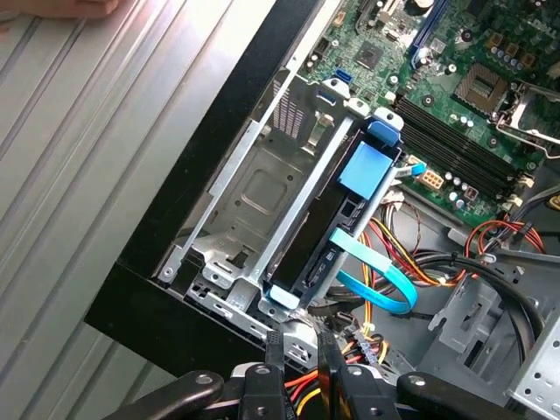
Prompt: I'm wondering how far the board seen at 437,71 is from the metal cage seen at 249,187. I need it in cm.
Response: ~21.7 cm

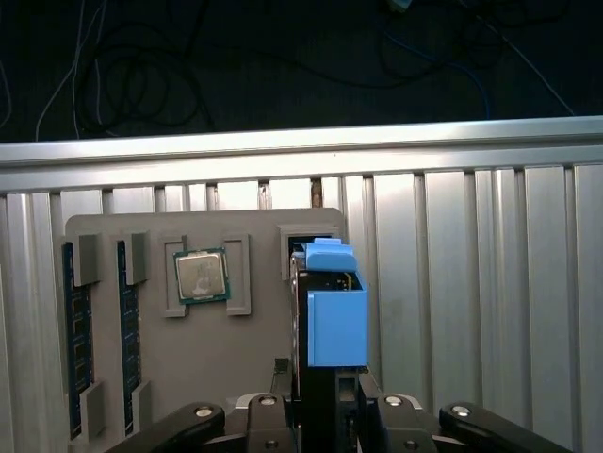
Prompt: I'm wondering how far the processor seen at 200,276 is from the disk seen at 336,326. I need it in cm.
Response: ~16.5 cm

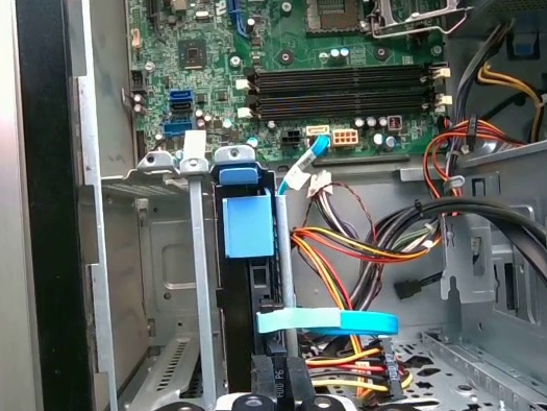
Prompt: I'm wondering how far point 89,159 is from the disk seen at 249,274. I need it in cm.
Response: ~8.3 cm

